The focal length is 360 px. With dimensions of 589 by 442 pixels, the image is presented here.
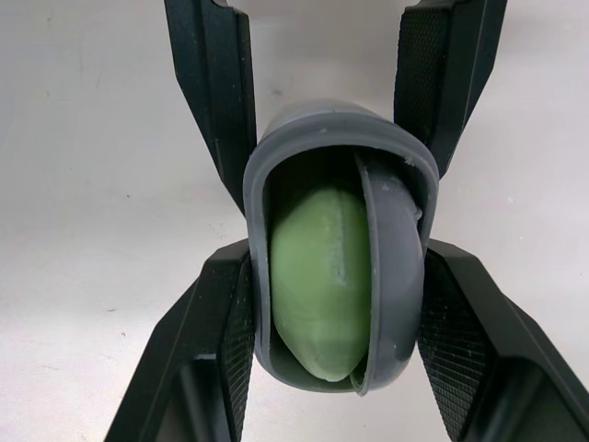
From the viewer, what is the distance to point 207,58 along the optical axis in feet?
0.251

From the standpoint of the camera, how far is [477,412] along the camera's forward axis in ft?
0.202

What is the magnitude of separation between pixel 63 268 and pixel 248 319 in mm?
117

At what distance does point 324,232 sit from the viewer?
0.066 meters

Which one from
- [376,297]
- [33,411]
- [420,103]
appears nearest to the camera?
[376,297]

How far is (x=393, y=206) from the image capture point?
65mm

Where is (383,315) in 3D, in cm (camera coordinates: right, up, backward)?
(1.6, -1.7, -6.4)

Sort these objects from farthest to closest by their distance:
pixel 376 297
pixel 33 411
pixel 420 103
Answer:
pixel 33 411 → pixel 420 103 → pixel 376 297

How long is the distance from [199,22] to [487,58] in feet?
0.211

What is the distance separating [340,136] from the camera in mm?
65

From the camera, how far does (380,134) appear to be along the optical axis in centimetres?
6.7

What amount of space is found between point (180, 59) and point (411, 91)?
57 millimetres

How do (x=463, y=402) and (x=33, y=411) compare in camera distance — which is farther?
(x=33, y=411)

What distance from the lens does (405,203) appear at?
2.66 inches

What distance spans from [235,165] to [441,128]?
49mm

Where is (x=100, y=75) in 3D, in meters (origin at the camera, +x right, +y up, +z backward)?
(-0.078, 0.059, -0.143)

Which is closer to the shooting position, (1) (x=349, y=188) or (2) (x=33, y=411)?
(1) (x=349, y=188)

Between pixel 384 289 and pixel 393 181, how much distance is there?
0.020 metres

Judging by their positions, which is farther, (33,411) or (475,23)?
(33,411)

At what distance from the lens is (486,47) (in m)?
0.080

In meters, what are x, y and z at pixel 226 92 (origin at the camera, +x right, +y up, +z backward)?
(-0.015, 0.028, -0.079)

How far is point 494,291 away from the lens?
2.57 inches

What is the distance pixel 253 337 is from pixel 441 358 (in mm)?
39
